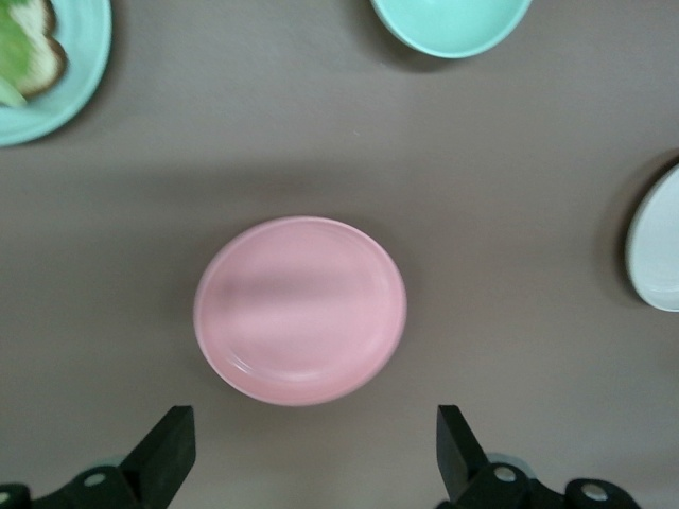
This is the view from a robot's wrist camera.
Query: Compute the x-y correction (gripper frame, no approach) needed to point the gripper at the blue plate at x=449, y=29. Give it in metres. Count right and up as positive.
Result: [0.097, 0.234]
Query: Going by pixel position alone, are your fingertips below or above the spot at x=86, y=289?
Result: below
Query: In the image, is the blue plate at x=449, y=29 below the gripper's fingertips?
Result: no
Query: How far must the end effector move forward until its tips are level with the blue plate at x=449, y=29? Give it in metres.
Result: 0.189
